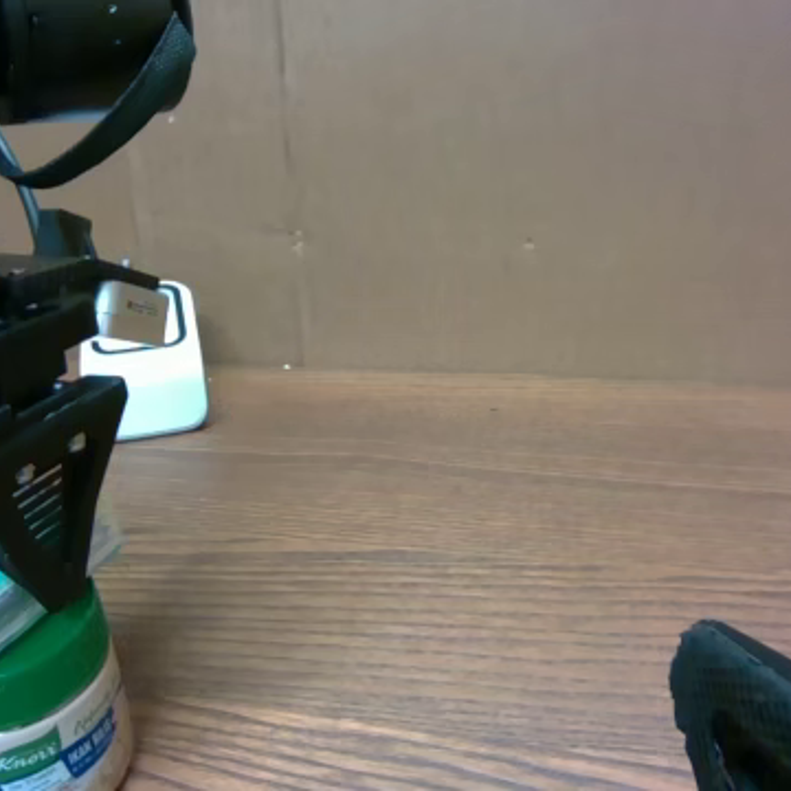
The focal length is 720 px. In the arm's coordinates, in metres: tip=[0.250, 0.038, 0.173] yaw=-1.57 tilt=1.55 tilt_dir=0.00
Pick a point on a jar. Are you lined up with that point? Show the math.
Jar: pixel (40, 732)
Spot straight below the gripper: below the image
Offset right in the image ≈ -0.106 m
Offset up in the image ≈ 0.096 m
Image right, in the arm's axes = (cos(yaw), sin(yaw)) = (cos(-1.57), sin(-1.57)) = (0.001, -1.000)
Image up, in the arm's axes = (-sin(yaw), cos(yaw)) = (1.000, 0.001)
Move = offset right * image right + offset up * image up = -0.106 * (0.001, -1.000) + 0.096 * (1.000, 0.001) = (0.096, 0.106) m
New position = tip + move = (0.250, 0.038) + (0.096, 0.106) = (0.346, 0.144) m
Distance to move = sqrt(0.096^2 + 0.106^2) = 0.143 m
Lined up (within 0.02 m)? 0.143 >= 0.02, so no
